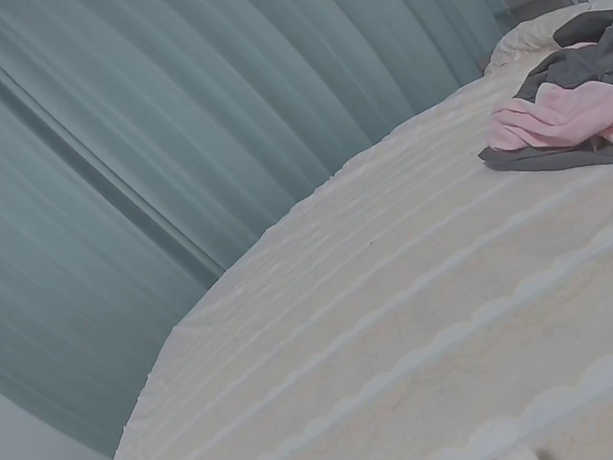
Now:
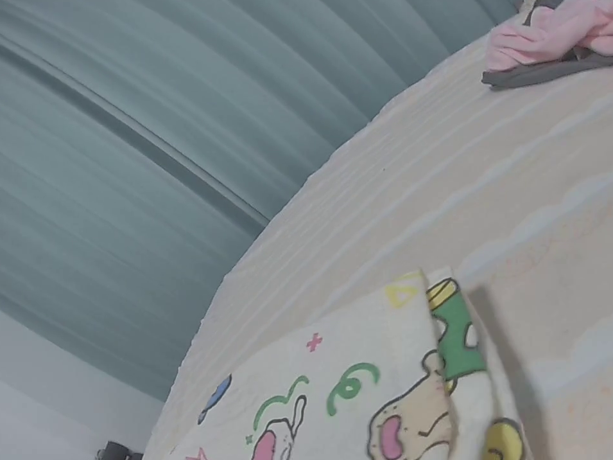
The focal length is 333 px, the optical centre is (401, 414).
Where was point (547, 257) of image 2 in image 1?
out of view
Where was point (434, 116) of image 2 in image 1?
[421, 187]
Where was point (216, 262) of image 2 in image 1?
[166, 310]
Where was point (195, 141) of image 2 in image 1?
[153, 182]
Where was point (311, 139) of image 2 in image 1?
[271, 189]
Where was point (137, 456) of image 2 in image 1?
out of view
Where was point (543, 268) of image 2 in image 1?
out of view
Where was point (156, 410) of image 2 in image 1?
out of view
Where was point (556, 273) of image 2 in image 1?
out of view
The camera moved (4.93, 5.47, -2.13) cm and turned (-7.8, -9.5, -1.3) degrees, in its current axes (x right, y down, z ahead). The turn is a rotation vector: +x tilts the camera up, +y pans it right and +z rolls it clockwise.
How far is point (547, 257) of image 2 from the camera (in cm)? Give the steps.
Match in image 1: out of view, so can't triangulate
Estimated depth: about 11.9 cm
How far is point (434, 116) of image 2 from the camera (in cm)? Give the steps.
Match in image 1: (421, 187)
Lens distortion: too large to triangulate
Estimated depth: about 35.0 cm
